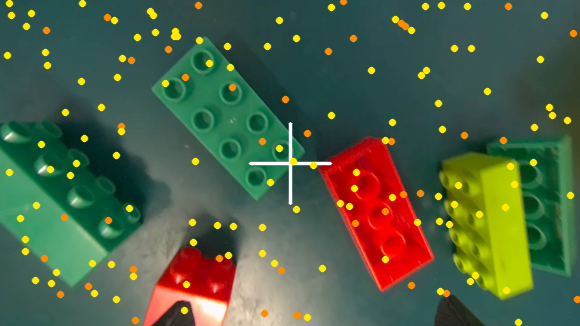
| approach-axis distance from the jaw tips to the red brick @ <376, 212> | 1.9 inches. |
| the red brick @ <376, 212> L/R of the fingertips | Right. |
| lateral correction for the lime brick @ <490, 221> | Right by 3.4 inches. |
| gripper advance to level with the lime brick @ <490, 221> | 1.7 inches. |
